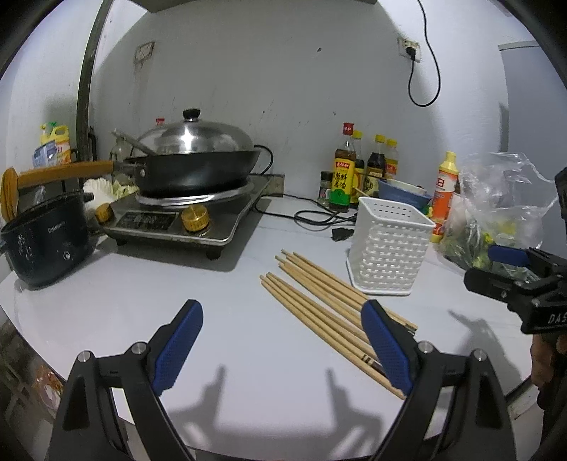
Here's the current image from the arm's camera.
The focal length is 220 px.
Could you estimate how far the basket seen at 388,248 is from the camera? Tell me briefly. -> That's 256 millimetres.
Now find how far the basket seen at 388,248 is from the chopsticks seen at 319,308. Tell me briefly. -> Approximately 117 millimetres.
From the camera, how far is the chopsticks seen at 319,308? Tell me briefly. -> 261 millimetres, roughly.
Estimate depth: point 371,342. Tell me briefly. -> Its depth is about 95 millimetres.
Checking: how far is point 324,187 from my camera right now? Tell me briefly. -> Depth: 634 millimetres.
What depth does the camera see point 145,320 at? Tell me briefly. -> Roughly 219 millimetres.
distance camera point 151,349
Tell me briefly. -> Somewhere near 67 millimetres.
